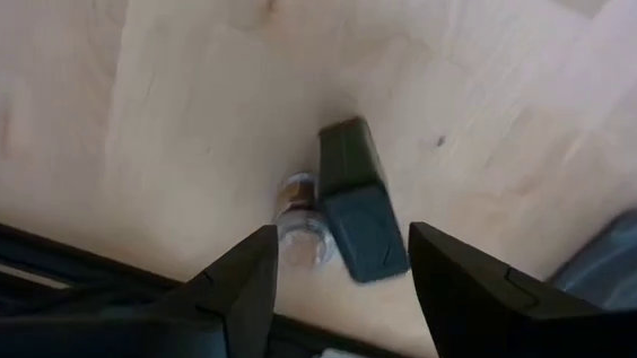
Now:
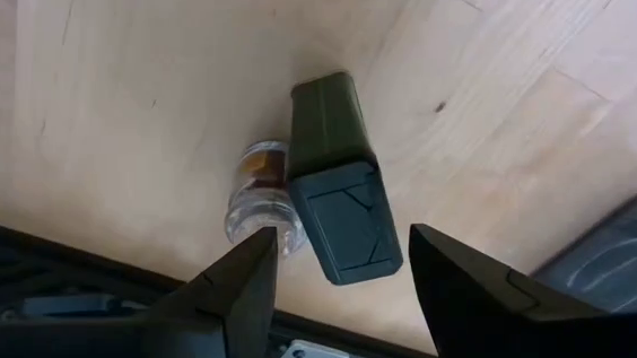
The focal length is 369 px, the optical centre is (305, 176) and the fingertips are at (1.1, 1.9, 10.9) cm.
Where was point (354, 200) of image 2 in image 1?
[369, 215]
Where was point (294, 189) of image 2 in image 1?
[323, 208]
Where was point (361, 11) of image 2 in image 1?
[373, 73]
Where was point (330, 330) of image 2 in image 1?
[360, 345]
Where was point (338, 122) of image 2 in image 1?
[354, 156]
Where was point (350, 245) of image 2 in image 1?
[368, 250]
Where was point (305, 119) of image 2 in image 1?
[329, 155]
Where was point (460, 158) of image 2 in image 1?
[461, 183]
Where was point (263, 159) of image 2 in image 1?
[297, 188]
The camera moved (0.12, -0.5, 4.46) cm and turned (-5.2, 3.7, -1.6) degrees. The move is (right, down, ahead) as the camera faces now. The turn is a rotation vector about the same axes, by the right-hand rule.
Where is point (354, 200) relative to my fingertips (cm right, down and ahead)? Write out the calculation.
Match in image 1: (369, 215)
Lens distortion: small
Corrected for the turn = (369, 215) rotated by (5.2, -3.7, 1.6) degrees = (344, 183)
Parallax in y = 183 - 200 = -17 px
Pixels from centre = 183 - 176 = 7 px
Depth = (focal length · move down - pixels from centre · move ahead) / parallax = (369 · (-0.5) - 7 · 4.46) / (-17) = (-184.5 - 31.22) / (-17) = -215.72 / (-17) = 12.7 cm
Right of the camera = (x - centre x) · depth / focal length = (354 - 305) · 12.7 / 369 = 1.7 cm
Down from the camera = (y - centre y) · depth / focal length = (200 - 176) · 12.7 / 369 = 0.8 cm
Offset = (right, down, depth) - fingertips = (1.7, 0.8, 12.7) - (1.1, 1.9, 10.9) = (0.6, -1.1, 1.8) cm
Between the fingers? no
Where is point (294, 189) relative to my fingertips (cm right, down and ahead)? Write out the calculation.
Match in image 1: (323, 208)
Lens distortion: small, but the parallax is too slight for a reliable depth
Depth ≈ 11.9 cm
Right of the camera = (x - centre x) · depth / focal length = (294 - 305) · 11.9 / 369 = -0.4 cm
Down from the camera = (y - centre y) · depth / focal length = (189 - 176) · 11.9 / 369 = 0.4 cm
Offset = (right, down, depth) - fingertips = (-0.4, 0.4, 11.9) - (1.1, 1.9, 10.9) = (-1.5, -1.5, 1.0) cm
Between the fingers? maybe
